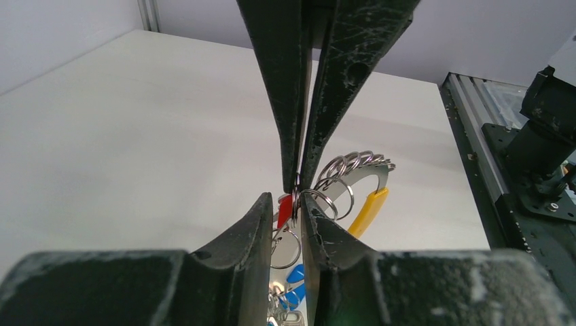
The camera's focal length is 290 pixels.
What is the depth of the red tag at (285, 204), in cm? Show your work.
True size ≈ 1.6 cm
Opposite edges: (284, 224), (286, 194)
Size in pixels = √((286 − 284)² + (224 − 194)²) = 30 px
Distance = focal length × true size / size in pixels = 290 × 1.6 / 30 = 15.5 cm
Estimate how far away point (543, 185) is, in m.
0.39
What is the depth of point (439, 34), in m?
0.62
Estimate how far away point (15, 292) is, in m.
0.03
